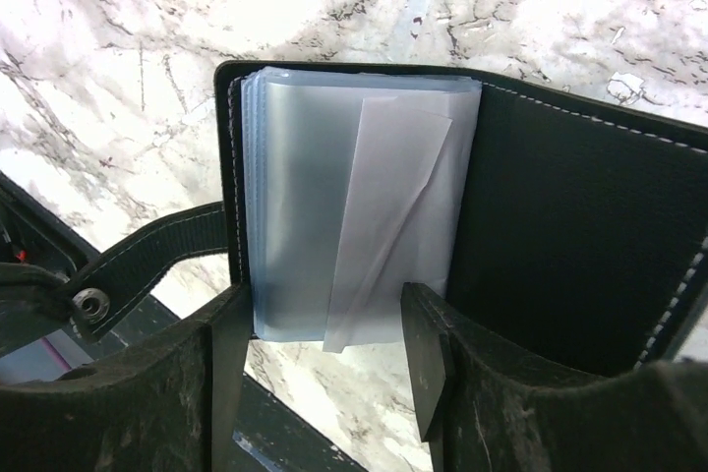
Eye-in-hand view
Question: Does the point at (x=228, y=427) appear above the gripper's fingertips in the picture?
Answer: No.

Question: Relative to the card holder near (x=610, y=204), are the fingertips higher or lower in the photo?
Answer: Lower.

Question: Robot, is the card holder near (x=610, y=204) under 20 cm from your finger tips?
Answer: Yes.

